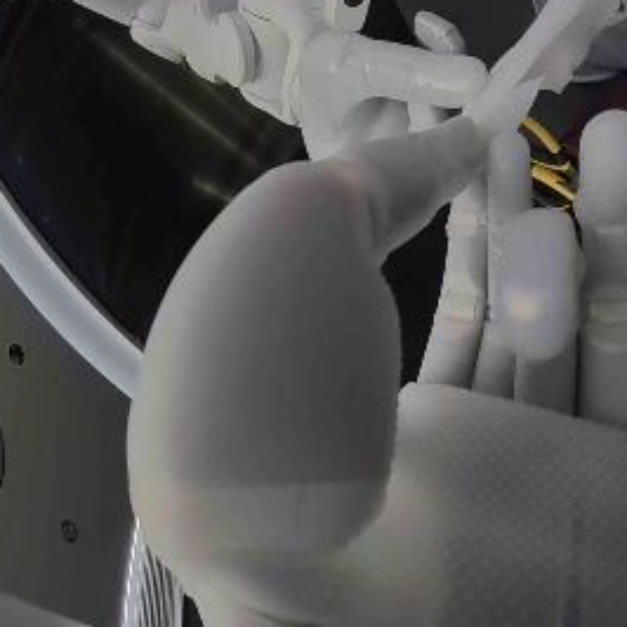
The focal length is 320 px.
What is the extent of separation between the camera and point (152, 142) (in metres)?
0.965

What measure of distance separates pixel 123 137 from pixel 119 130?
2.6cm

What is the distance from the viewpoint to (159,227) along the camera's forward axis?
1.119m

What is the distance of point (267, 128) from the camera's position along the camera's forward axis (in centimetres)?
96.3

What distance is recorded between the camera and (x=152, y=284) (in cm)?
124.1

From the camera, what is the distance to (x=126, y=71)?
0.847m

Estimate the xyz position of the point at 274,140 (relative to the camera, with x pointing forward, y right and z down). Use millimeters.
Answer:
(983, -142, -440)

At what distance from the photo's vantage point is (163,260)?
1.187m

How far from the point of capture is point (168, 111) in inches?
36.06

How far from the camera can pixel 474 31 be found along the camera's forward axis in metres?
0.365

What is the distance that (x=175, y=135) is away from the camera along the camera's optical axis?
0.955 metres

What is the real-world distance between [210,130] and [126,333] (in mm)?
828

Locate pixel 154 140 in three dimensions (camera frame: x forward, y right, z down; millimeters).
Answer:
(961, -554, -424)

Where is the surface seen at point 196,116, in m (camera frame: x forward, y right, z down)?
(0.927, -0.397, -0.474)
